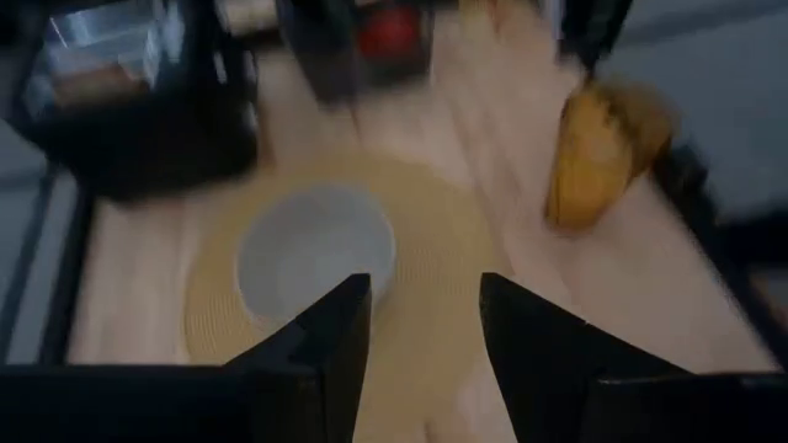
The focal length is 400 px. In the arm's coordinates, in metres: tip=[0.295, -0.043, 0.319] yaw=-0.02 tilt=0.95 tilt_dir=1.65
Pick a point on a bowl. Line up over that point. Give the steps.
Bowl: at (318, 239)
Spot straight below the gripper: (457, 436)
Gap right in the image ≈ -0.146 m
Gap up in the image ≈ 0.210 m
Image right, in the arm's axes = (cos(yaw), sin(yaw)) = (cos(-0.02), sin(-0.02)) = (1.000, -0.020)
Image up, in the arm's axes = (-sin(yaw), cos(yaw)) = (0.020, 1.000)
Move = gap right × image right + gap up × image up = -0.146 × (1.000, -0.020) + 0.210 × (0.020, 1.000) = (-0.142, 0.213) m
Target = tip + move = (0.295, -0.043) + (-0.142, 0.213) = (0.153, 0.170) m
Length of the move = √((-0.142)² + 0.213²) = 0.256 m
Already lined up (within 0.02 m)? 0.256 ≥ 0.02, so no
